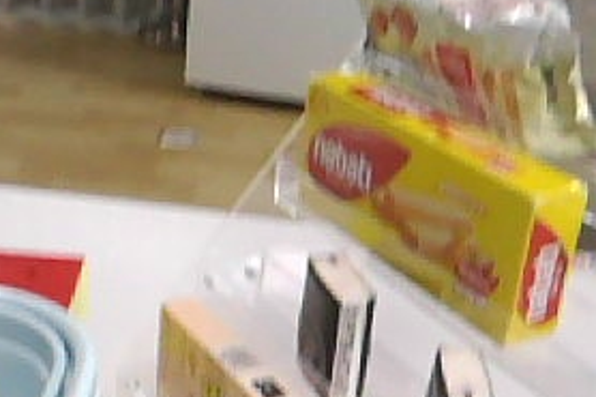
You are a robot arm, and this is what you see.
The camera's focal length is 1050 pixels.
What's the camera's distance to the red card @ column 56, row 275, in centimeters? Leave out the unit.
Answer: 66.3
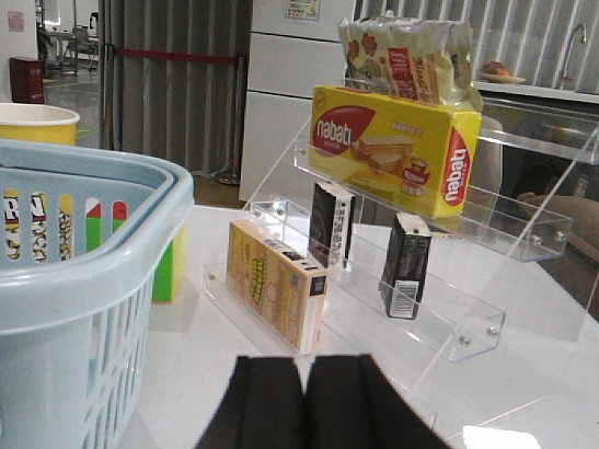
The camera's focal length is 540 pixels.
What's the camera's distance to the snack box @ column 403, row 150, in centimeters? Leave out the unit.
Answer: 47.9
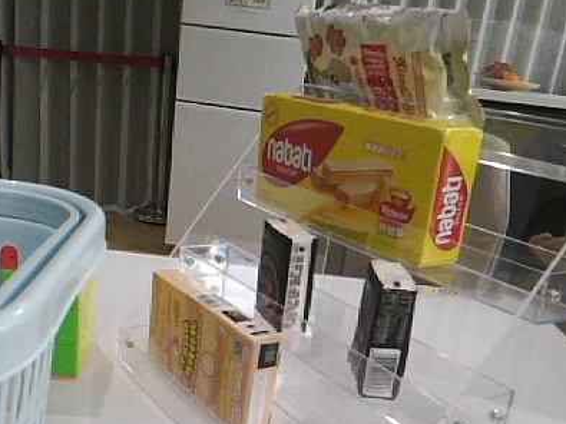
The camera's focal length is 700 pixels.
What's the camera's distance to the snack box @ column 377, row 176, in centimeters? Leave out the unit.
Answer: 48.1
